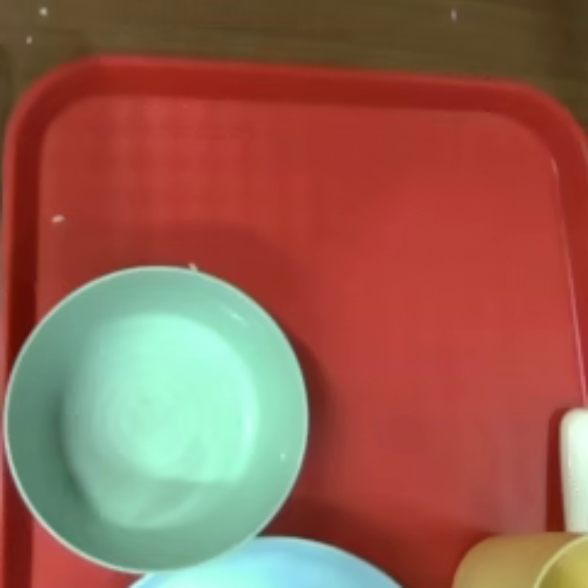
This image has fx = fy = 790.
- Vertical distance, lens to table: 367mm.
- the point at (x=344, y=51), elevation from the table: 0mm.
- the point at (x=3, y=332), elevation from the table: 16mm.
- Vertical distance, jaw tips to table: 268mm.
